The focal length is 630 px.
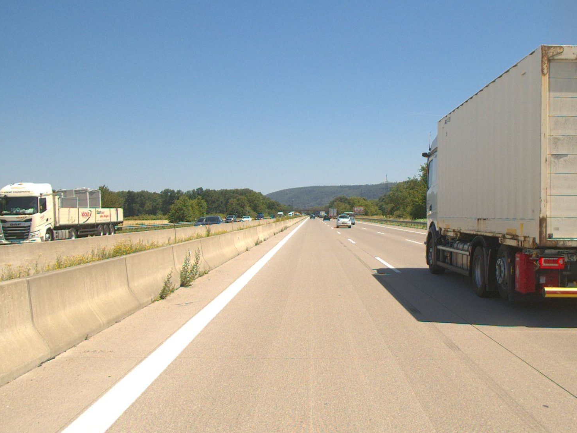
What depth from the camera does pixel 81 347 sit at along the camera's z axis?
7476 mm

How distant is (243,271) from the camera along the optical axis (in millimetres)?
16976

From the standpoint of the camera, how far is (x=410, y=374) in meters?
6.07

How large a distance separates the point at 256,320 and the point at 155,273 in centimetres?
347

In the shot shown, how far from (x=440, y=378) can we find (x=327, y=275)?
999 centimetres

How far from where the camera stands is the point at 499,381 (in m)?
5.81

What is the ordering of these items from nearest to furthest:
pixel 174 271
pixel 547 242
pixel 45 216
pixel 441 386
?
pixel 441 386 < pixel 547 242 < pixel 174 271 < pixel 45 216

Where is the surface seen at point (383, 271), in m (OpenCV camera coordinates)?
(2.62, 1.43, 17.30)

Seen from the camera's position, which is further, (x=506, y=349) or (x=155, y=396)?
(x=506, y=349)

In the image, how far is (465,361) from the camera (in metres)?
6.65

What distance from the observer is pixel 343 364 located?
649 centimetres

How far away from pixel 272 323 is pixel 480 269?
5295 mm

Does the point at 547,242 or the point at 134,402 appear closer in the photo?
the point at 134,402

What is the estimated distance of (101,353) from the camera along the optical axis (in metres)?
6.96

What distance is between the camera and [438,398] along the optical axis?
527 centimetres

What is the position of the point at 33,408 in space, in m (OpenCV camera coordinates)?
(-2.00, 1.44, 5.14)

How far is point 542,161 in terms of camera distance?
8.76 meters

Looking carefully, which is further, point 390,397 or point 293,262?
point 293,262

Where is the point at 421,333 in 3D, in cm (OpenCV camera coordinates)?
(173, 146, 819)

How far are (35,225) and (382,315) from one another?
32.9m

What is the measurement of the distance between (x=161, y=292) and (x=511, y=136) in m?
6.63

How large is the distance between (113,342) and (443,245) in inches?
384

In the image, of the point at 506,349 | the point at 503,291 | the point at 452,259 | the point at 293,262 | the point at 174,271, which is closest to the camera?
the point at 506,349
